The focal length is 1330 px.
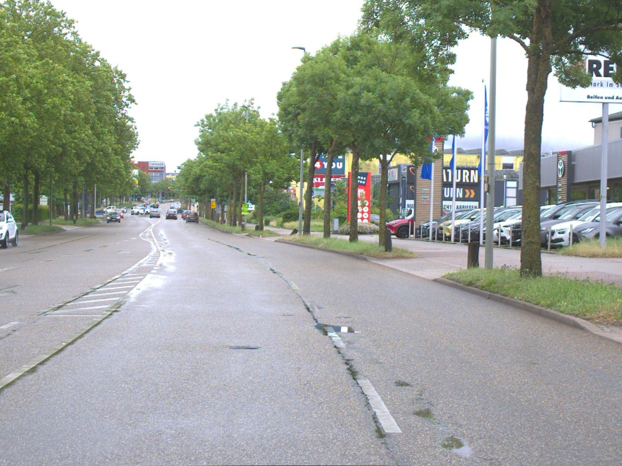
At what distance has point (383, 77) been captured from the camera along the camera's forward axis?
42.7 metres

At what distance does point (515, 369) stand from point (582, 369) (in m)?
0.68

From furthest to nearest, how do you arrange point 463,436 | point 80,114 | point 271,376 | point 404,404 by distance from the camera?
point 80,114 > point 271,376 > point 404,404 > point 463,436

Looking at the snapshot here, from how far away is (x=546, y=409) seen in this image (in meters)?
10.8

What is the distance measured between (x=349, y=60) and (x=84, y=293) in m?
21.4

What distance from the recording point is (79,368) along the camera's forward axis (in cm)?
1346

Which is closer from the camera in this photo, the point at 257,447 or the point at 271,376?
the point at 257,447

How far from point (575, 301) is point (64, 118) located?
2285 inches

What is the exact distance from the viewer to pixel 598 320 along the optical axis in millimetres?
17931

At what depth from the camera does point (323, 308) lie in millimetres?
22238

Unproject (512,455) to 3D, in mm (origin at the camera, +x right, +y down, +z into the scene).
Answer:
(1333, 1461, 8816)

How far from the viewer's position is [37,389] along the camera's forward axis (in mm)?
11961

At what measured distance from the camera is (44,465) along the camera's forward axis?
8.42 metres

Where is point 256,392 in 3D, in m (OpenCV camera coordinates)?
(-0.48, 1.41, 11.85)

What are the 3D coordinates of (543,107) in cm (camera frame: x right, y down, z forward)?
(422, -226, 2421)

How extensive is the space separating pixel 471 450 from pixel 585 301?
10.9m

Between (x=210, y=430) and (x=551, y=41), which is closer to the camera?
(x=210, y=430)

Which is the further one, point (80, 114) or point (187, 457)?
point (80, 114)

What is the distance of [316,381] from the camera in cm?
1270

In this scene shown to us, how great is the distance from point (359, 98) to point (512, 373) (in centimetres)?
2920

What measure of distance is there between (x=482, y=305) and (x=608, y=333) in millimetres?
5735

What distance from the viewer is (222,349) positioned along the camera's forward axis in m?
15.5

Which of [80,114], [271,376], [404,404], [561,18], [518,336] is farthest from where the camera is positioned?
[80,114]
